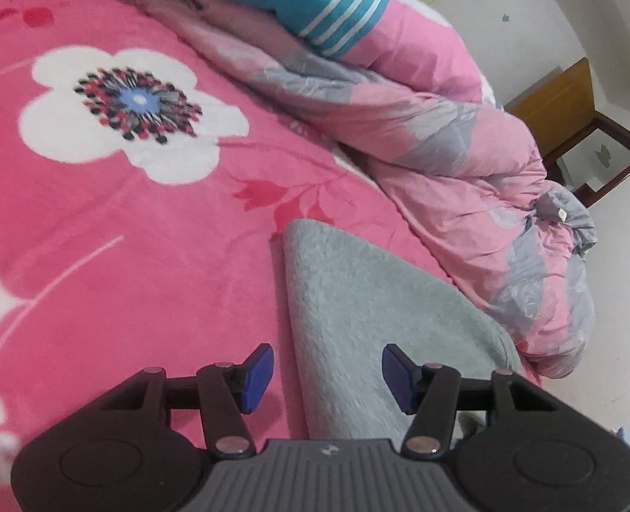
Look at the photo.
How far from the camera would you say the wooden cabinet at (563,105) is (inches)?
69.0
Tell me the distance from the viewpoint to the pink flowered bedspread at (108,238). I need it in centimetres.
16.8
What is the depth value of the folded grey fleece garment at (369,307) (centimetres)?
28.2
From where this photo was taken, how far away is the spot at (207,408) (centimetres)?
7.3
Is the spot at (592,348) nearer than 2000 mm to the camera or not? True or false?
True
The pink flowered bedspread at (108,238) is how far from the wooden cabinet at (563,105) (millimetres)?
2843
